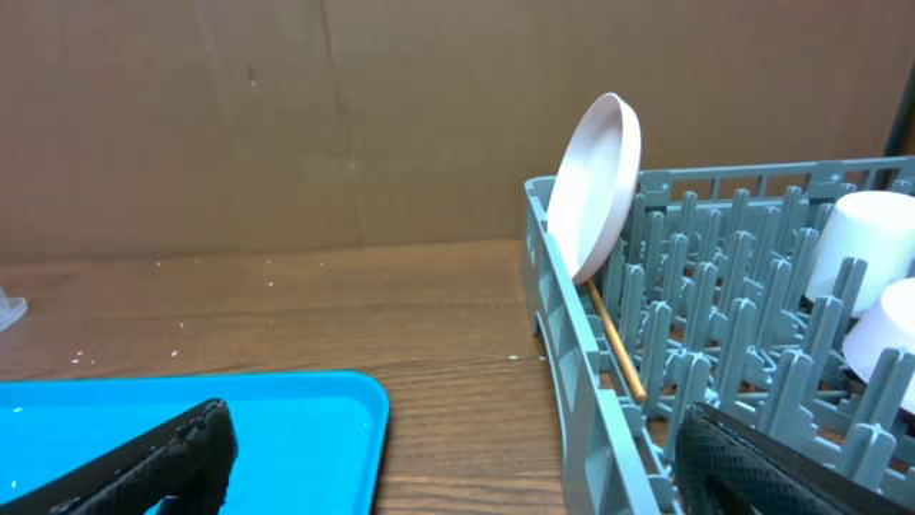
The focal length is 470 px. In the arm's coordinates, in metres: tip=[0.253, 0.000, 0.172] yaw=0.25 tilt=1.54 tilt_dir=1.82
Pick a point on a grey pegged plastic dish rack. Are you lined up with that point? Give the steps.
Grey pegged plastic dish rack: at (701, 281)
Going straight down, the gripper lands: below the picture
Gap right in the picture ≈ 0.177 m
Gap up in the picture ≈ 0.235 m
Picture right, in the arm's axes = (cos(yaw), sin(yaw)) = (cos(0.25), sin(0.25)) = (0.969, 0.247)
Picture up, in the arm's axes = (-sin(yaw), cos(yaw)) = (-0.247, 0.969)
Move = gap right · picture right + gap up · picture up = 0.177 · (0.969, 0.247) + 0.235 · (-0.247, 0.969) = (0.113, 0.271) m
Target = tip + move = (0.253, 0.000) + (0.113, 0.271) = (0.366, 0.271) m
Length of the move = √(0.113² + 0.271²) = 0.294 m
Lined up (within 0.02 m)? 0.294 ≥ 0.02, so no
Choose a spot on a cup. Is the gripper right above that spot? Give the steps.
Cup: at (868, 231)
Going straight down, the gripper lands: below the picture
Gap right in the picture ≈ 0.305 m
Gap up in the picture ≈ 0.251 m
Picture right, in the arm's axes = (cos(yaw), sin(yaw)) = (cos(0.25), sin(0.25)) = (0.969, 0.247)
Picture up, in the arm's axes = (-sin(yaw), cos(yaw)) = (-0.247, 0.969)
Move = gap right · picture right + gap up · picture up = 0.305 · (0.969, 0.247) + 0.251 · (-0.247, 0.969) = (0.234, 0.319) m
Target = tip + move = (0.253, 0.000) + (0.234, 0.319) = (0.487, 0.319) m
Length of the move = √(0.234² + 0.319²) = 0.396 m
Lined up (within 0.02 m)? 0.396 ≥ 0.02, so no
